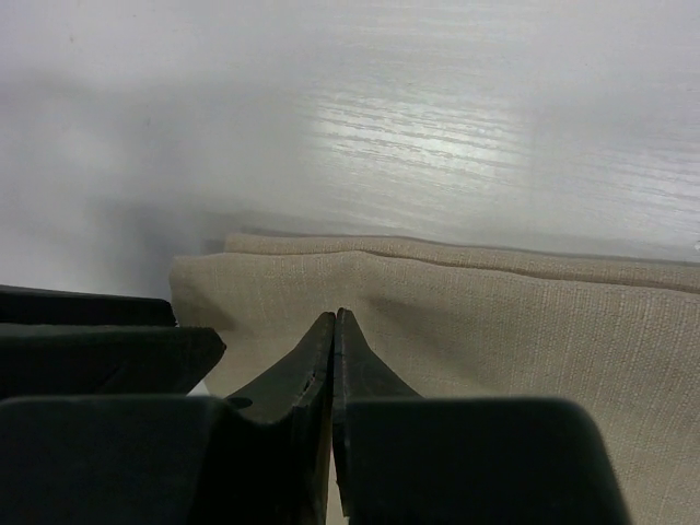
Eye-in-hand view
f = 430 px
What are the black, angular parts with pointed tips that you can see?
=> My gripper's fingers
Assess if point (200, 185) is at a larger distance from the camera than point (445, 294). Reply YES or NO.
=> YES
Which is the more faraway one, point (462, 469) or point (662, 54)?
=> point (662, 54)
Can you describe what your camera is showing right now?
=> A folded piece of beige woven cloth lies on a pale, glossy surface with a faint wood-like grain. My dark gripper fingers reach in from the bottom and left edges, with two pointed tips meeting over the cloth. Light reflects off the surface near the top.
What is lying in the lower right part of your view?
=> A folded cloth
Order the napkin @ (514, 317) and point (373, 393) by distance to the camera: which is closest?
=> point (373, 393)
